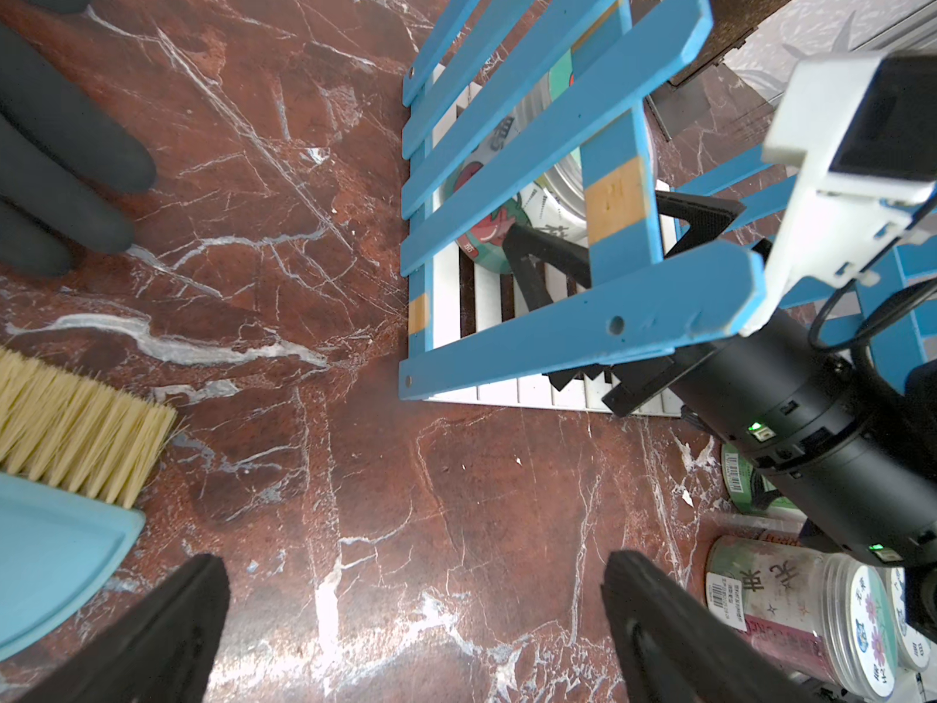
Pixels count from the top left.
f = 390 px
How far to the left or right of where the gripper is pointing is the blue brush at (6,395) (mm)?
148 mm left
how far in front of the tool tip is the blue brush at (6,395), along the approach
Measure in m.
0.058 m
